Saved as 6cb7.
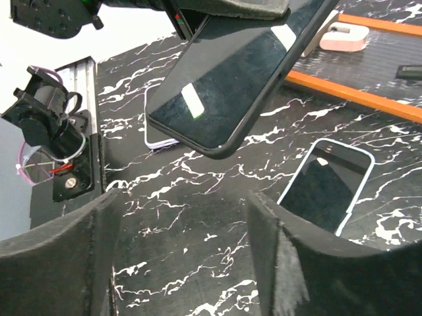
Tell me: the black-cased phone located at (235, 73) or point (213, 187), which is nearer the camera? The black-cased phone located at (235, 73)
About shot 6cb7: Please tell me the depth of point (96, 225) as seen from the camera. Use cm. ~10.5 cm
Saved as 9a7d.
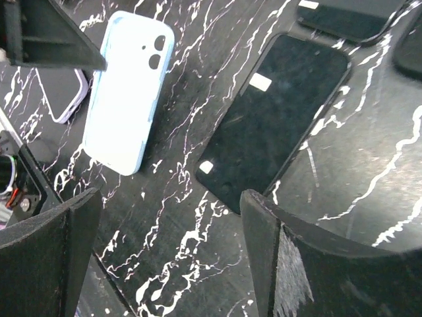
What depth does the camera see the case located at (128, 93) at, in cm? ~28.0 cm
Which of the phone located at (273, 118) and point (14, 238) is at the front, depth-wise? Point (14, 238)
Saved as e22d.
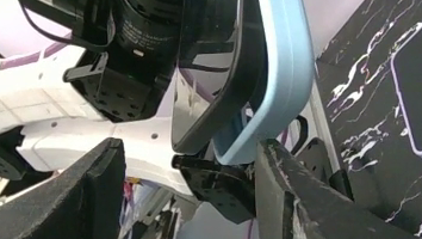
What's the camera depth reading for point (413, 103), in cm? ~45.0 cm
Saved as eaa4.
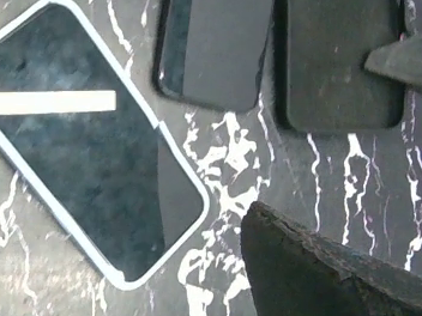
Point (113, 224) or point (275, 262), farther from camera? Point (113, 224)
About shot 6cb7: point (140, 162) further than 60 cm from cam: No
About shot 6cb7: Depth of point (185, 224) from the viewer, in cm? ~37.4 cm
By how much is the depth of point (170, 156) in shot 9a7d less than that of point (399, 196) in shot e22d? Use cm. 13.8 cm
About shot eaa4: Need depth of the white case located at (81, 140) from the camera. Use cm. ~26.1 cm
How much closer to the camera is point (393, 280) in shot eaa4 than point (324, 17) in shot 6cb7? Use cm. 7.9 cm
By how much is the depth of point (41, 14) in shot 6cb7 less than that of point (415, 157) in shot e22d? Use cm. 17.2 cm
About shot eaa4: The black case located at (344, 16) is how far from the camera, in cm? ~35.5 cm
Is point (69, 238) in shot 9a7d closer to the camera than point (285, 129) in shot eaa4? Yes
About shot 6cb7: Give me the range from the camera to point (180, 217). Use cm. ~38.0 cm
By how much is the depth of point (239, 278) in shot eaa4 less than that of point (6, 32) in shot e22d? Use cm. 41.6 cm
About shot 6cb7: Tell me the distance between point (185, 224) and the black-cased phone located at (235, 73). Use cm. ~24.7 cm
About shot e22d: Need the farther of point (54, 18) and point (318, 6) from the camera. Point (318, 6)
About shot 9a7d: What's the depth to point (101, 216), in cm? ~32.4 cm
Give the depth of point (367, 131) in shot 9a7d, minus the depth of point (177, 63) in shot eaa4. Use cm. -9.2 cm
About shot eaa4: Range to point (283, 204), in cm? ~35.4 cm
